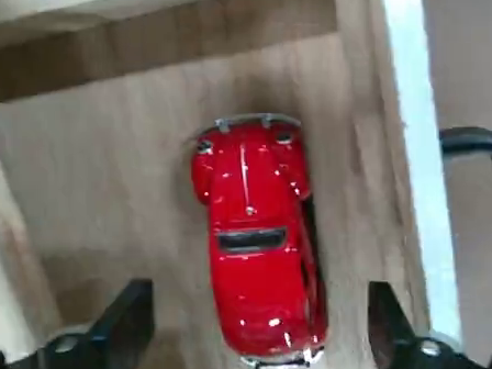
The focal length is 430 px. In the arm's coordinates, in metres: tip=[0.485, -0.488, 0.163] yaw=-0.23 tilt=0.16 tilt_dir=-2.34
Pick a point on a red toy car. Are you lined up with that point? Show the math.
Red toy car: at (256, 242)
Going straight down, the gripper lands at: (262, 292)
Error right in the picture ~ -0.002 m
Error up in the picture ~ 0.019 m
Picture right, in the arm's axes = (cos(yaw), sin(yaw)) = (cos(-0.23), sin(-0.23)) = (0.974, -0.228)
Picture up, in the arm's axes = (-sin(yaw), cos(yaw)) = (0.228, 0.974)
Move = error right * picture right + error up * picture up = -0.002 * (0.974, -0.228) + 0.019 * (0.228, 0.974) = (0.002, 0.019) m
New position = tip + move = (0.485, -0.488) + (0.002, 0.019) = (0.487, -0.469) m
Length of the move = sqrt(0.002**2 + 0.019**2) = 0.019 m
Lined up (within 0.02 m)? 0.019 < 0.02, so yes
